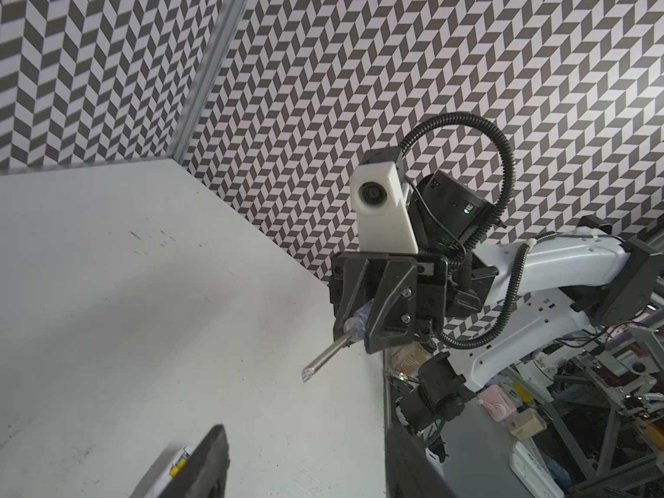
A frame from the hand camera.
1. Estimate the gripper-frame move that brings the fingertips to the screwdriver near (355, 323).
right 3.9 cm / down 3.4 cm / forward 10.7 cm
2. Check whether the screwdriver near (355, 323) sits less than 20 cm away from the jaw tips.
yes
